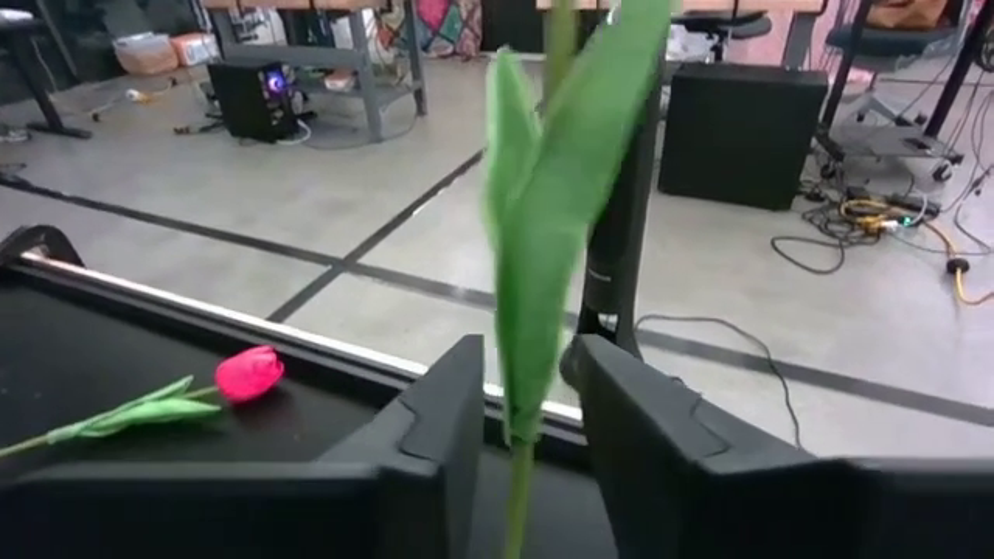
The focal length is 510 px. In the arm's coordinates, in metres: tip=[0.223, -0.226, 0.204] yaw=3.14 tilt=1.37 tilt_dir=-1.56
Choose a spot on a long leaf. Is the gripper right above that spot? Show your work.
Long leaf: pixel (544, 233)
Going straight down, the gripper lands at: (543, 359)
Gap right in the picture ≈ 0.000 m
Gap up in the picture ≈ -0.005 m, ignoring height (the point only appears above the landing spot because of the viewpoint)
Picture right, in the arm's axes = (cos(yaw), sin(yaw)) = (cos(3.14), sin(3.14)) = (-1.000, 0.002)
Picture up, in the arm's axes = (-sin(yaw), cos(yaw)) = (-0.002, -1.000)
Move = gap right × picture right + gap up × picture up = 0.000 × (-1.000, 0.002) + (-0.005) × (-0.002, -1.000) = (0.000, 0.005) m
Target = tip + move = (0.223, -0.226) + (0.000, 0.005) = (0.223, -0.221) m
Distance to move = √(0.000² + 0.005²) = 0.005 m
Lined up (within 0.02 m)? 0.005 < 0.02, so yes
